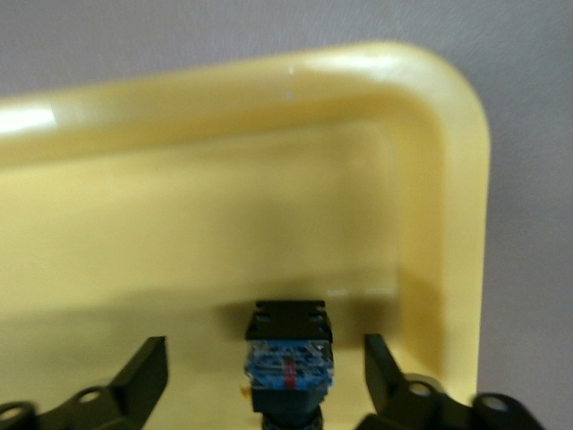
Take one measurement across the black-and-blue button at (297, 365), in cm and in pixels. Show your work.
True span: about 3.7 cm
Opposite edges: (244, 365), (333, 365)
Apparent span = 333 - 244 = 89 px
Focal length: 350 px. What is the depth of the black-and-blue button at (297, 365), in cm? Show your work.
Distance = focal length * true span / apparent span = 350 * 3.7 / 89 = 14.6 cm
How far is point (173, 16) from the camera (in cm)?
12.4
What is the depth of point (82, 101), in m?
0.12
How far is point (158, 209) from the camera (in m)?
0.15
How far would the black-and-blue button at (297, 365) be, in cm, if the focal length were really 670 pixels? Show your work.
Distance = focal length * true span / apparent span = 670 * 3.7 / 89 = 27.9 cm
